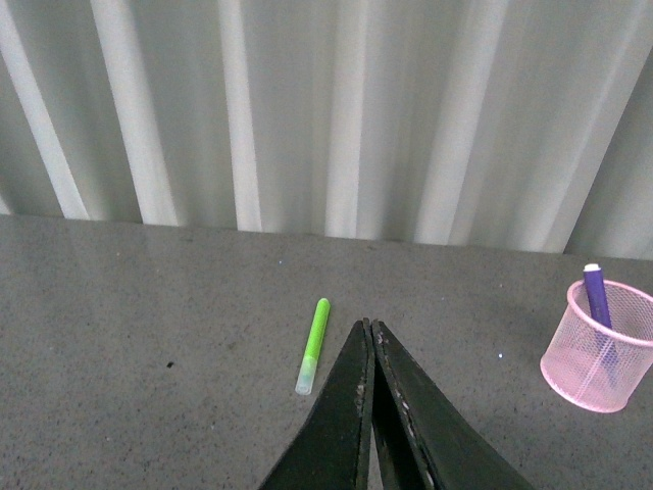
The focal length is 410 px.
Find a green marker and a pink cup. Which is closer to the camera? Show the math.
Green marker: at (311, 354), depth ≈ 42.1 cm
Pink cup: at (595, 364), depth ≈ 37.1 cm
Depths: 37.1 < 42.1
Closer: pink cup
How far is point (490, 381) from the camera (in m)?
0.418
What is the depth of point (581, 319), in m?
0.367
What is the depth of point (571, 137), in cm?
54.9
